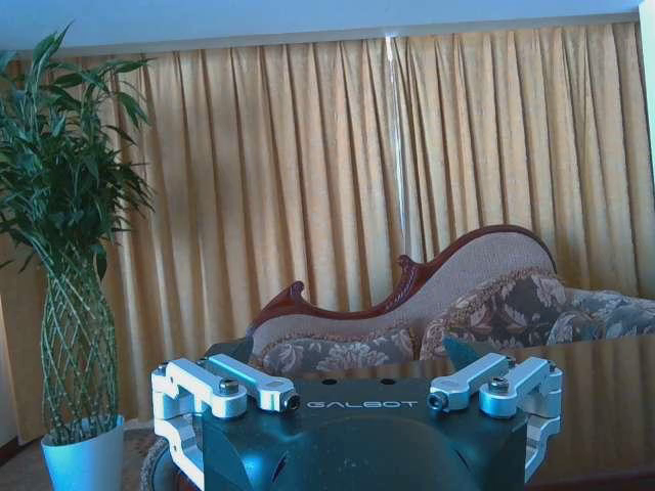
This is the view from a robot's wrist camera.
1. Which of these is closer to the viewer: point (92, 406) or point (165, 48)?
Point (92, 406)
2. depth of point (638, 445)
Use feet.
1.6 ft
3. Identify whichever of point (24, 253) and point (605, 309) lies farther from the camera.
Point (24, 253)
